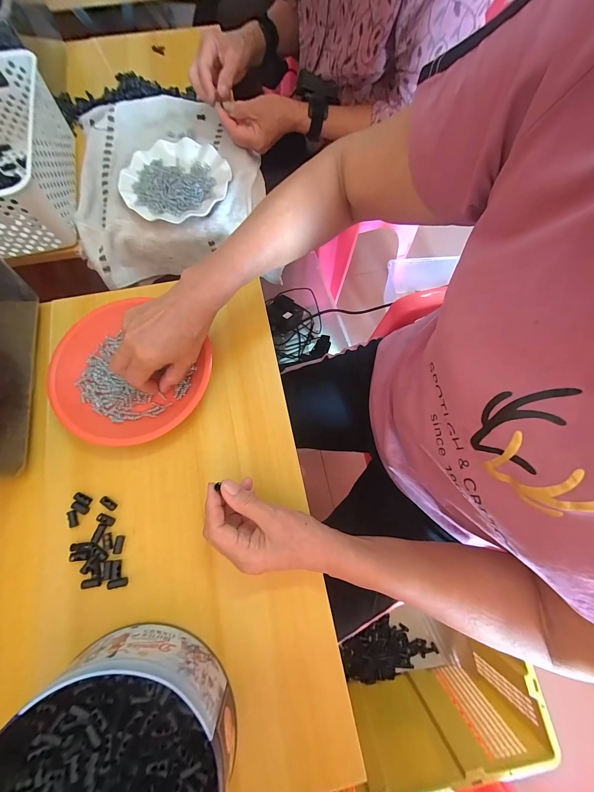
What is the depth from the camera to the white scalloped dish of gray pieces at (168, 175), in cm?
50.7
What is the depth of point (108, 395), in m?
0.35
